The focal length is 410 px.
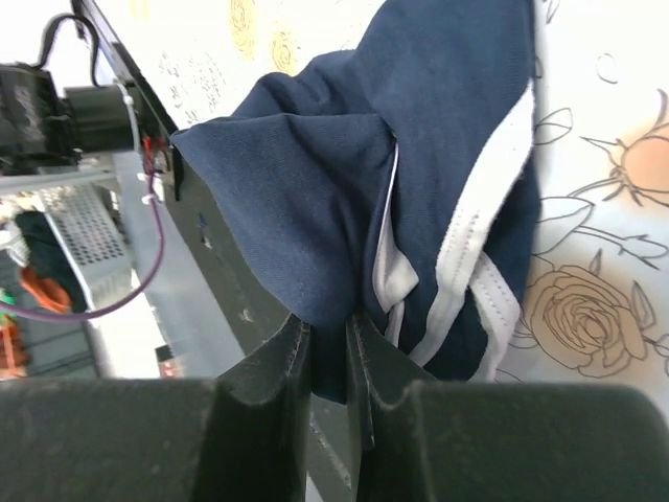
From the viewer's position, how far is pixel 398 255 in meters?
0.12

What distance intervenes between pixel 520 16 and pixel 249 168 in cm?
7.1

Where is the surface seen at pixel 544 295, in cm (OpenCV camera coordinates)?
(5.1, 1.0, 10.0)

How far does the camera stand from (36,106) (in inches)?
12.84

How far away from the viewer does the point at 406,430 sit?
39 millimetres

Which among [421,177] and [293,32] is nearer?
[421,177]

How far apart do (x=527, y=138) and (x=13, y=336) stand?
2.83m

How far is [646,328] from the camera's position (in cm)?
8.3

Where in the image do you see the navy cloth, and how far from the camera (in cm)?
(418, 157), 10.8 cm

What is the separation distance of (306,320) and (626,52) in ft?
0.30

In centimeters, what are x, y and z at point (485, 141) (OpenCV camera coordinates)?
(3.2, -2.4, 8.7)

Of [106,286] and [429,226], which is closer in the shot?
[429,226]

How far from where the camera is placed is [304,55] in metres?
0.16

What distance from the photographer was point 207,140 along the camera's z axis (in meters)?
0.11

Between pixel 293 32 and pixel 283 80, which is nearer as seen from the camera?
pixel 283 80

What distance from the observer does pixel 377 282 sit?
0.12 m

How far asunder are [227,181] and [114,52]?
16.50 inches

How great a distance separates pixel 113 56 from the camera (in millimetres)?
437
